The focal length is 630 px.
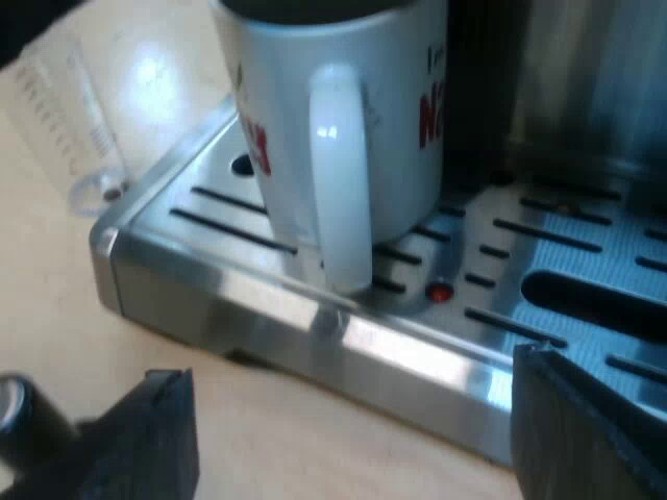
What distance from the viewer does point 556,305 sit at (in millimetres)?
238

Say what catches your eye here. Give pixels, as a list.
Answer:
- measuring glass [72,125]

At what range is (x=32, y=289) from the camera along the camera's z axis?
33.5 centimetres

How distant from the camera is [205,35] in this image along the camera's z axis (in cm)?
49.5

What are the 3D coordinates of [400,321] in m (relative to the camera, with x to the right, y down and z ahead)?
(0.021, 0.022, 0.234)

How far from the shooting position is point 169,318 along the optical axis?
0.286m

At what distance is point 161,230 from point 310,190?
7.9cm

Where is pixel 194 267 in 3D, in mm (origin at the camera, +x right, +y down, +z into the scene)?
(-62, 2, 266)

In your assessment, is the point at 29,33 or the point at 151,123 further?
the point at 151,123

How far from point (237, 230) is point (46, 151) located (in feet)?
0.485

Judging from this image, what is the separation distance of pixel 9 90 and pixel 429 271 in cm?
22.8

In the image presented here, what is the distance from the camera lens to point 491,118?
0.281 meters

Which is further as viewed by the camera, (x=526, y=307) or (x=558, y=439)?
(x=526, y=307)

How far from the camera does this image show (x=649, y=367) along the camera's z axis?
20.9cm

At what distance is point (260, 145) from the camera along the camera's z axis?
0.231 meters

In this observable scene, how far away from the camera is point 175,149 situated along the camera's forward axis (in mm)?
320

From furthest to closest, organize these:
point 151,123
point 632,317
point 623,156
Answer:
point 151,123, point 623,156, point 632,317

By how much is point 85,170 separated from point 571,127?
0.254m
